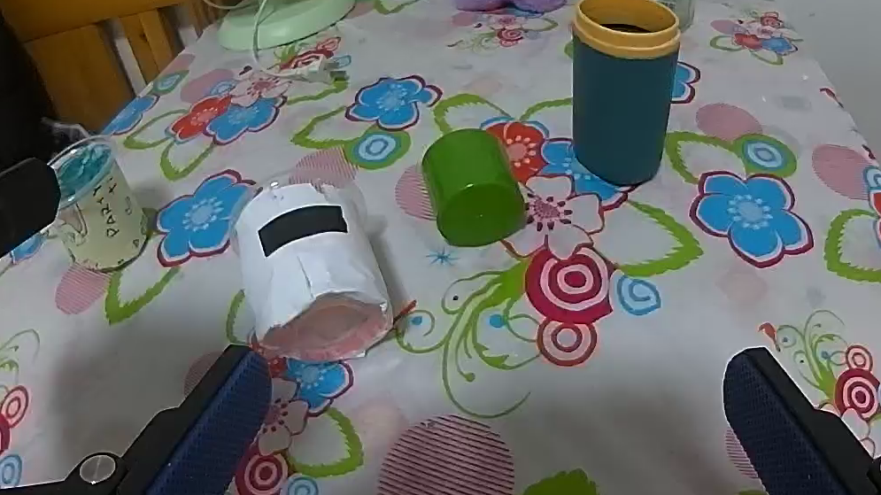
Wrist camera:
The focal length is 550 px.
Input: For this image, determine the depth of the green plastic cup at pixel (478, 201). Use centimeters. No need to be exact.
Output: 29
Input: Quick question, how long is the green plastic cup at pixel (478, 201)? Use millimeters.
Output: 67
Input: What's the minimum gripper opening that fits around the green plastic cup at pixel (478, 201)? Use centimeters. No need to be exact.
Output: 5
